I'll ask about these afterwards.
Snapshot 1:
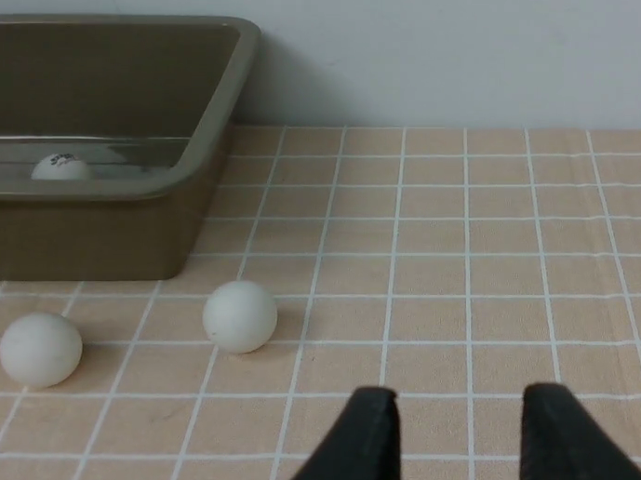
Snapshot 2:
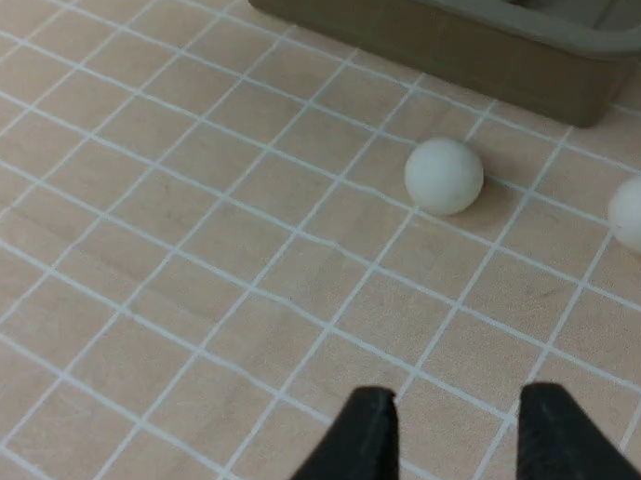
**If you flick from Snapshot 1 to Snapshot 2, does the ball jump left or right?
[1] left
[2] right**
2

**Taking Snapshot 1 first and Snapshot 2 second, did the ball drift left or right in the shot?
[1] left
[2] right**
2

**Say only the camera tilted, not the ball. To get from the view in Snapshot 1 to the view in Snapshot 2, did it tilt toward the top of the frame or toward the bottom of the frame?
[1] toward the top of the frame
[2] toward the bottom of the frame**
2

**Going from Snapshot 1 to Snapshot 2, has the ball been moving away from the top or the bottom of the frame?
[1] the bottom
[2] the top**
1

